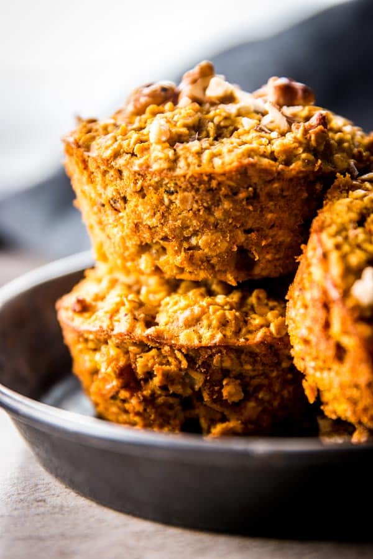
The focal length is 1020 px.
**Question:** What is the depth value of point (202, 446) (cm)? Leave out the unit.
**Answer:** 19.2

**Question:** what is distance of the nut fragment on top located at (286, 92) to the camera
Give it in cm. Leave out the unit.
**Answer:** 24.1

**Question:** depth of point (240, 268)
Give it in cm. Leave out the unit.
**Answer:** 23.6

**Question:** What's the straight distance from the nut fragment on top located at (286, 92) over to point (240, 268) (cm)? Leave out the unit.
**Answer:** 4.3

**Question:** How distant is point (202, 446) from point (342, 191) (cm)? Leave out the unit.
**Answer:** 6.7

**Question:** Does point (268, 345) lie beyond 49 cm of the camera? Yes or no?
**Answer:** no

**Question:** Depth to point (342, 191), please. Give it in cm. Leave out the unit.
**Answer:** 22.3

